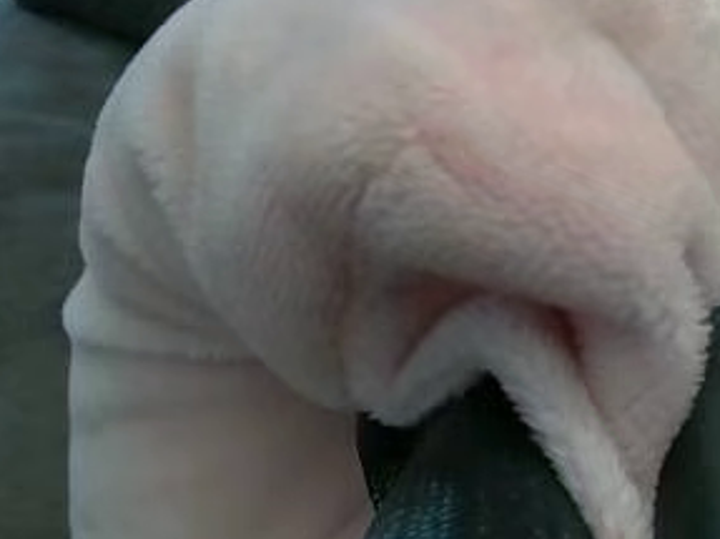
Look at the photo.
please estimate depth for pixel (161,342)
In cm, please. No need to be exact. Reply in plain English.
That's 12 cm.
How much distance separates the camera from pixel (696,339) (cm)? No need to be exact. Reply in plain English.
That's 7 cm.
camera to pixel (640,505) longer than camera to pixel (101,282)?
No.
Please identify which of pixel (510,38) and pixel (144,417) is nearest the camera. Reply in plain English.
Pixel (510,38) sits closer.
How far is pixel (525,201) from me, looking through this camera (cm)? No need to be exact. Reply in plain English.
Approximately 6 cm.
